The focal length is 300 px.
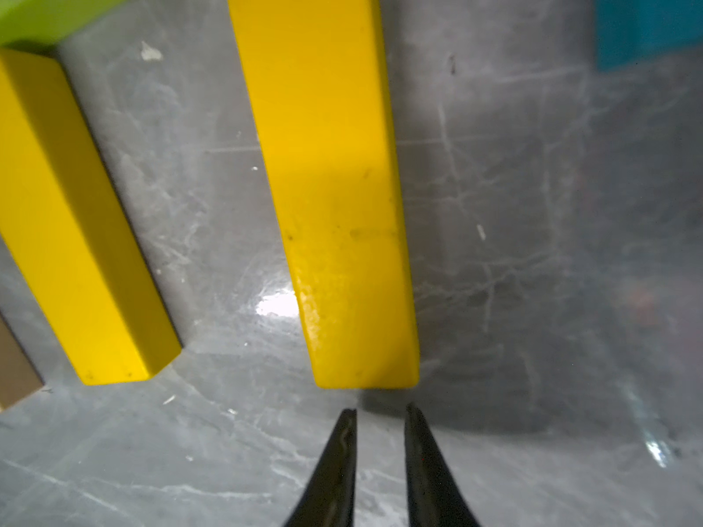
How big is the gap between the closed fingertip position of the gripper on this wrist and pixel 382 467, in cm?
2.9

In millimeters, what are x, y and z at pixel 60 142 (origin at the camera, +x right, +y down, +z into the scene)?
(-78, -31, 84)

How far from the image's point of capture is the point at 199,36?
7.7 centimetres

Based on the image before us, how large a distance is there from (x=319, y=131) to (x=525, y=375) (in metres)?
0.087

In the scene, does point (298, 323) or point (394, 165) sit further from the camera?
point (298, 323)

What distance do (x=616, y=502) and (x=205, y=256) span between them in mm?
155

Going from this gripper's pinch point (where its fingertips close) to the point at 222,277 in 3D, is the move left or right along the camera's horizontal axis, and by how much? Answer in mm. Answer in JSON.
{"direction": "left", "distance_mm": 48}

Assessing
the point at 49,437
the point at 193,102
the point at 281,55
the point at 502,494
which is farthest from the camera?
the point at 49,437

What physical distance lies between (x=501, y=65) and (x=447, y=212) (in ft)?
0.108

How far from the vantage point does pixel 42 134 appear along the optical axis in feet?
0.266

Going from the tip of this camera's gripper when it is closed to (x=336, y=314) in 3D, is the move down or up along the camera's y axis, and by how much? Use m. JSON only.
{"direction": "up", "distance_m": 0.037}

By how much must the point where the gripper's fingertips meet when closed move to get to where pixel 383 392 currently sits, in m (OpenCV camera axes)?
(0.005, -0.008, 0.005)

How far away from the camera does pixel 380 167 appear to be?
0.064 metres

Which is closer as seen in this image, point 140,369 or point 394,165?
point 394,165

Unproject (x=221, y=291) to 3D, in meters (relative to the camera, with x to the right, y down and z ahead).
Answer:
(-0.043, 0.009, 0.101)

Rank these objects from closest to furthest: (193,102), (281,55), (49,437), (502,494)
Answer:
(281,55) < (193,102) < (502,494) < (49,437)

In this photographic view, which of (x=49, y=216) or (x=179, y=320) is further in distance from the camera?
(x=179, y=320)

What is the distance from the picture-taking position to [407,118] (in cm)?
7.2

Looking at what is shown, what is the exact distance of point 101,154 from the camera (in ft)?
0.310

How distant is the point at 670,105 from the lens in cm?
5.9

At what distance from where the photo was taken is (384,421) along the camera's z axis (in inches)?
4.12

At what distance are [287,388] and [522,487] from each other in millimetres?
88

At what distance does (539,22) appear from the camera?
60 millimetres

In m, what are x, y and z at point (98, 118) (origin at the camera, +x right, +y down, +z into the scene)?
(-0.074, -0.040, 0.091)

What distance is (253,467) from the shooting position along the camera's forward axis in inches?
5.03

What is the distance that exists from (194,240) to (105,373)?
5.3 cm

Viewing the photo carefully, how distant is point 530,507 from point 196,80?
0.166 meters
